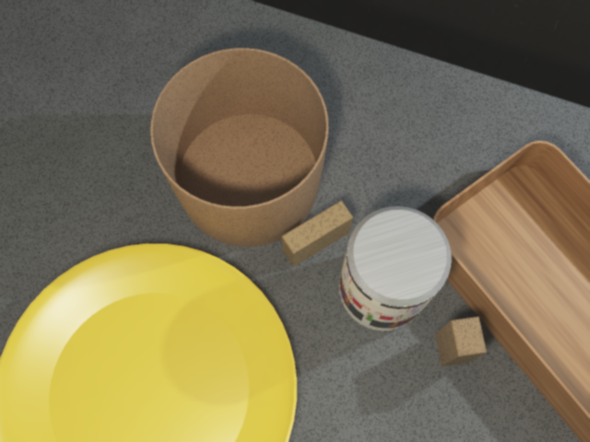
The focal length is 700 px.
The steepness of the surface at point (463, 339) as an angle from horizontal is 0°.
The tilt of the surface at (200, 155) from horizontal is 0°.
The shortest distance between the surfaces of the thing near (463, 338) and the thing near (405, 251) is 0.8 inches.
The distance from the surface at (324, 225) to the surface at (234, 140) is 5.0 inches.
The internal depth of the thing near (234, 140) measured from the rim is 4.0 inches.
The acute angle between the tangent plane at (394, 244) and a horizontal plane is 0°.
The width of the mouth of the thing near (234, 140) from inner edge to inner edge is 5.1 inches.
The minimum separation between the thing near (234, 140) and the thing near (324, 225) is 0.3 inches.
